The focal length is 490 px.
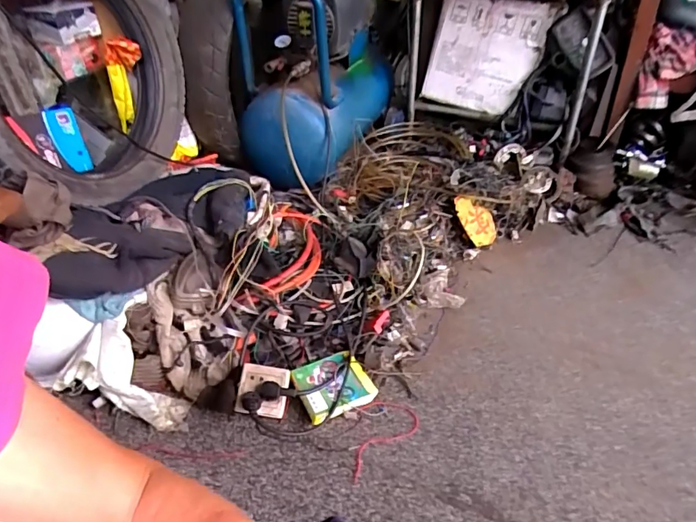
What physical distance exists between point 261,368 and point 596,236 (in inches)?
37.53

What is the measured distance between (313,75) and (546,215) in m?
0.74

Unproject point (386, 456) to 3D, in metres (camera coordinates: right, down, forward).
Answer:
(0.062, 0.325, 0.805)

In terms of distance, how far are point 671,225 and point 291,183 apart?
1.02m

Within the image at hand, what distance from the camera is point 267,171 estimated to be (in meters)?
1.37

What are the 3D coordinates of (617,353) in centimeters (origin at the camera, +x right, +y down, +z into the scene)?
(52.5, 18.1, 96.5)

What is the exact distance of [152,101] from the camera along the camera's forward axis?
1.21 m

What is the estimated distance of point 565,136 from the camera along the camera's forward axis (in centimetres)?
140.8

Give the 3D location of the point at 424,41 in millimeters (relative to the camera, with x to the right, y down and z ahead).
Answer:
(259, -749, 1688)

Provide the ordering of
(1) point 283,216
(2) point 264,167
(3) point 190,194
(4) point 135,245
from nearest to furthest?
1. (4) point 135,245
2. (3) point 190,194
3. (1) point 283,216
4. (2) point 264,167

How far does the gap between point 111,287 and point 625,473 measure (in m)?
0.92

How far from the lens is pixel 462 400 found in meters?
0.89

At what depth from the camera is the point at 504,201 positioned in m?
1.25

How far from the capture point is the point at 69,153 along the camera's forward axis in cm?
110.5

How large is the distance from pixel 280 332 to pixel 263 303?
75mm

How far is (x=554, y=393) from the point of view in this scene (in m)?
0.90

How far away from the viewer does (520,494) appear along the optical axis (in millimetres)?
754

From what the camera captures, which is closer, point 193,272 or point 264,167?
point 193,272

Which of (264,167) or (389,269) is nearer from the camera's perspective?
(389,269)

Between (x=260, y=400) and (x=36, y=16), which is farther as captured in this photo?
(x=36, y=16)

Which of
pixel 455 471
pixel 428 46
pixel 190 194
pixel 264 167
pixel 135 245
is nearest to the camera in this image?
pixel 455 471

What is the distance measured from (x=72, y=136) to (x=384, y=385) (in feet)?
2.92

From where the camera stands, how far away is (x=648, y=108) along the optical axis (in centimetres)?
139.5
